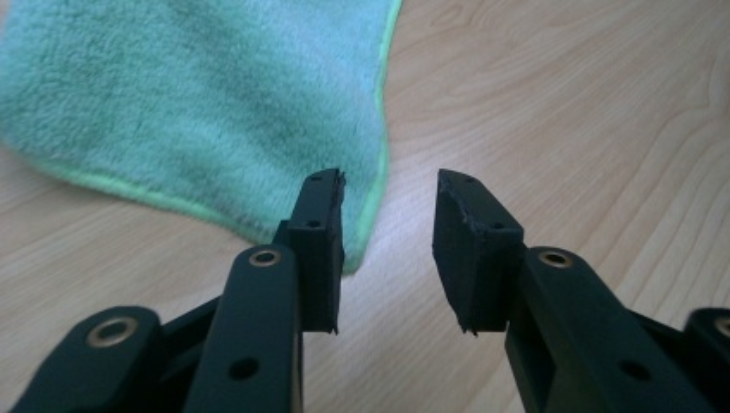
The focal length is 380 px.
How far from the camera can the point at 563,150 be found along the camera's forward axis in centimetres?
20.2

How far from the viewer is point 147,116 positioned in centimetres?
15.3

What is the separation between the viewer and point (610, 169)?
20.0 cm

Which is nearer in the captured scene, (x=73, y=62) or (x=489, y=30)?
(x=73, y=62)

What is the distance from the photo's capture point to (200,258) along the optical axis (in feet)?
0.48

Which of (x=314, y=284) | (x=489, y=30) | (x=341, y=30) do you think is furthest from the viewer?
(x=489, y=30)

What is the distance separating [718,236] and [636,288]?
0.07 metres

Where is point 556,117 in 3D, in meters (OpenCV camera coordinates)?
(0.111, -0.051, 0.215)

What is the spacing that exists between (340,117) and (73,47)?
101 mm

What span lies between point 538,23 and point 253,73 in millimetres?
211

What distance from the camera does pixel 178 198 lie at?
155 mm

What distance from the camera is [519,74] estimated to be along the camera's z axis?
0.23 meters

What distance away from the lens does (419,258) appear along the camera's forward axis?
6.29 inches

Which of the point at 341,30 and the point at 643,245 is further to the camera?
the point at 341,30

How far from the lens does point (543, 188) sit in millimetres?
188

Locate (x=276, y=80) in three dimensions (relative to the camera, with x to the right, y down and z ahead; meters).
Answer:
(-0.037, -0.052, 0.154)

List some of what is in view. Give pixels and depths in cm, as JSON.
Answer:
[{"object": "green cloth", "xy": [198, 104], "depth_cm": 15.6}]

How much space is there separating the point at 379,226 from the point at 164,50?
0.11 meters
